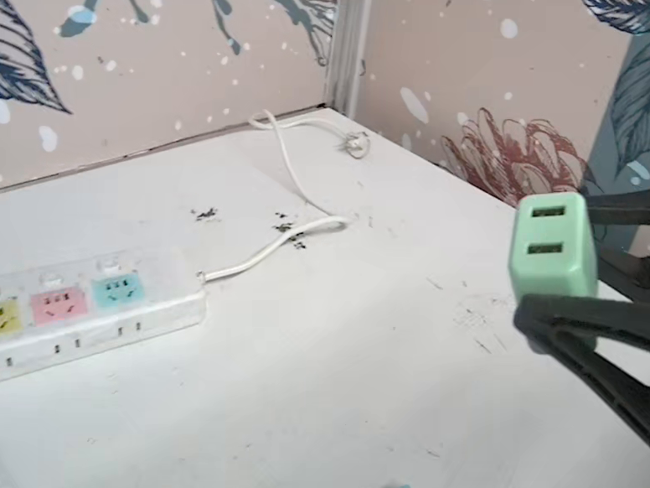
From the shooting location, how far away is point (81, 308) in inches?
17.69

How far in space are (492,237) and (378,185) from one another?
6.23 inches

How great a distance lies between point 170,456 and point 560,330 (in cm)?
28.9

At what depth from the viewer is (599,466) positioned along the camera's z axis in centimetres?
42.1

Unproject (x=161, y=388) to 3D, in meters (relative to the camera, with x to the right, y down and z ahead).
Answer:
(-0.116, 0.096, 0.436)

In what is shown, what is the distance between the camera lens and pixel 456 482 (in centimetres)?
39.8

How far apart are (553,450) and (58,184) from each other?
1.779 ft

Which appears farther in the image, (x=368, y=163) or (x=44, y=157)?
(x=368, y=163)

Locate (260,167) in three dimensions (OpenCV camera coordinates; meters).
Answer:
(-0.077, -0.093, 0.719)

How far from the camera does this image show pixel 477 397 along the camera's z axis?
46.2 centimetres

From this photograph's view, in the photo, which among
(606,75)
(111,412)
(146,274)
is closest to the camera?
(111,412)

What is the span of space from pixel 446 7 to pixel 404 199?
27.0 cm

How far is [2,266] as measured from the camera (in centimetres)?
52.1

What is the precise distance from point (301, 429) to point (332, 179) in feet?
1.177

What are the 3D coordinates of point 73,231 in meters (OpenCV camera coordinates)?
(-0.236, -0.014, 0.570)

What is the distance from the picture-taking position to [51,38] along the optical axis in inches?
24.39

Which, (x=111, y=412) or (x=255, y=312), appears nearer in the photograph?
(x=111, y=412)

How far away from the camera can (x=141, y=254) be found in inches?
19.97

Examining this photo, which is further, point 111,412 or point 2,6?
point 2,6

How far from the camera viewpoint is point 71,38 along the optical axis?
2.075ft

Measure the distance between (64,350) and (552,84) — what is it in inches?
23.47

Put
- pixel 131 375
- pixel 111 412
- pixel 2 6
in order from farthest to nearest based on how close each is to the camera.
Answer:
pixel 2 6
pixel 131 375
pixel 111 412

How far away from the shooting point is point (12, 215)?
1.894ft
